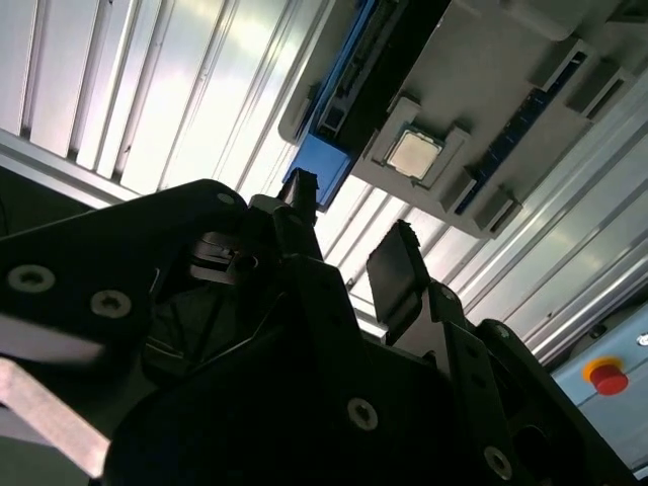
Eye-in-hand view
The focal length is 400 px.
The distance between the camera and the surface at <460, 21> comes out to 10.8 in.
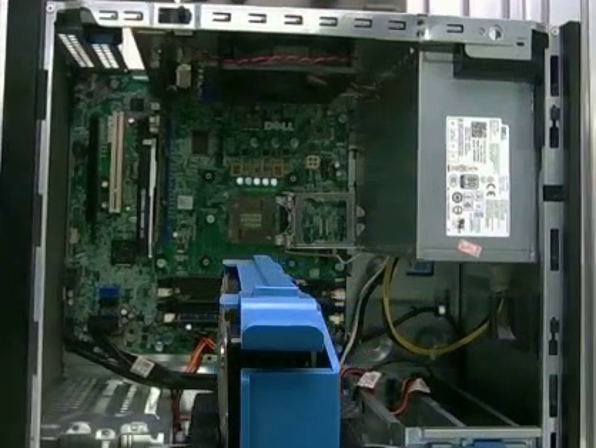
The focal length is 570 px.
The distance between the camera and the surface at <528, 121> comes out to 15.2 in.
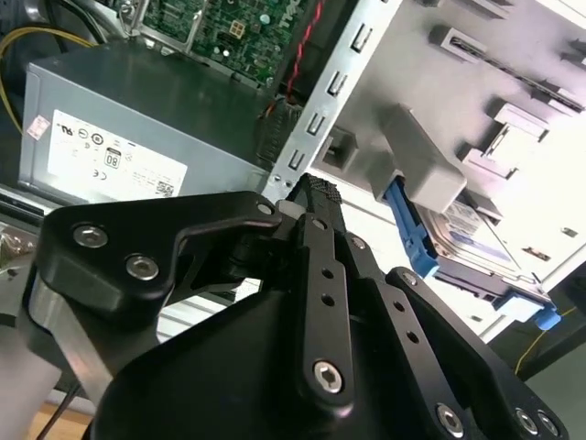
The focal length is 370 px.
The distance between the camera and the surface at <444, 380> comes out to 2.9 in.
